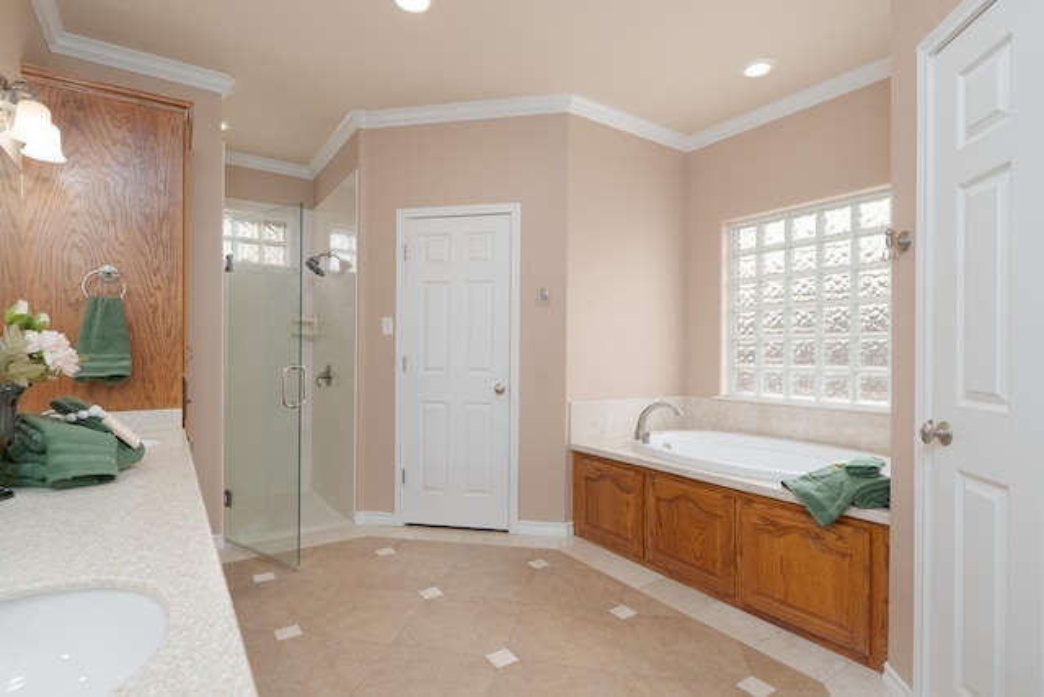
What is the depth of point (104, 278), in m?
2.180
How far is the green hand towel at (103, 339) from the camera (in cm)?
211.7
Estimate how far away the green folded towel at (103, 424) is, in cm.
154.9
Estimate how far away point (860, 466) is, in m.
2.016
